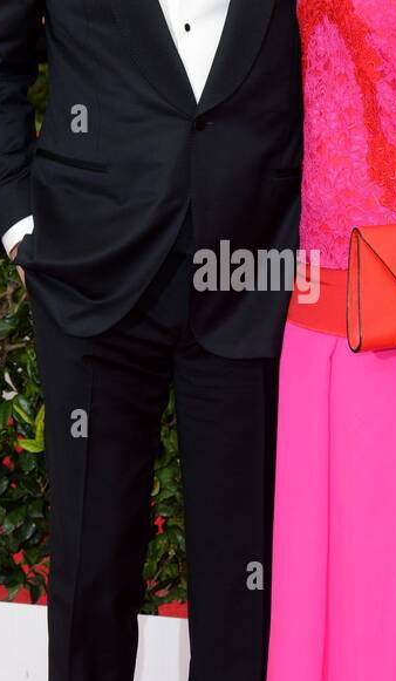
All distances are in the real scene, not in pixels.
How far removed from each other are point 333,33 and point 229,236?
39 cm

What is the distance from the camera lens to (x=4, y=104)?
11.0ft

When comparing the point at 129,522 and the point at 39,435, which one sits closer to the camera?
the point at 129,522

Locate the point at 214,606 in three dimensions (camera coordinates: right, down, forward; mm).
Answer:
(31, 489, 3493)

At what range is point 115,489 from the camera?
3.42 m

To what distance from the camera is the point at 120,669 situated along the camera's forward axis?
3.50m

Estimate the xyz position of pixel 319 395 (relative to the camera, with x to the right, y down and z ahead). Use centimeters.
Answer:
(21, 9, 323)

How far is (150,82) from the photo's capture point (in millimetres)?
3189

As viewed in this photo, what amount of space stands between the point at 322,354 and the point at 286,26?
564 mm

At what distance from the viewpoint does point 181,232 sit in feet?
10.6

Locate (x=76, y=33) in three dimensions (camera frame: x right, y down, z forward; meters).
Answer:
(-0.21, -0.52, 3.25)

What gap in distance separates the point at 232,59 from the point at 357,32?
24cm

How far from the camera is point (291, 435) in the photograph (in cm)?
330

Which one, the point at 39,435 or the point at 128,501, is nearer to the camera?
the point at 128,501

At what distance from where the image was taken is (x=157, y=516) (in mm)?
4289

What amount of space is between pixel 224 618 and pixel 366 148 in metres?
0.94

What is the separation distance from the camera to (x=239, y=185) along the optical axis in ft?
10.6

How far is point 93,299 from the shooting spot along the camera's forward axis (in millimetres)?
3292

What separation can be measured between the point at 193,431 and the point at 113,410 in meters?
0.16

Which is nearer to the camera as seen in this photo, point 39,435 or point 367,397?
point 367,397

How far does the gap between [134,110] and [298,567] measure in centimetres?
84
